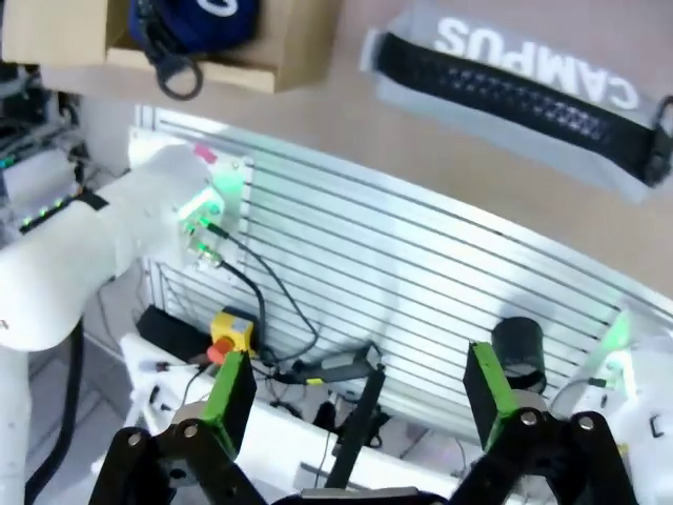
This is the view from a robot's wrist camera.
1. Is it the case that point (x=366, y=243) is closer to the camera than point (x=53, y=327)? Answer yes or no.
No
2. Given 400 millimeters, is the grey pouch seen at (x=525, y=79) nearer the camera than that? Answer yes or no. Write 'skip' for anything that's not in the picture.
Yes
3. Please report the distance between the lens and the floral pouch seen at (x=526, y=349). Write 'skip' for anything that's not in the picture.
skip
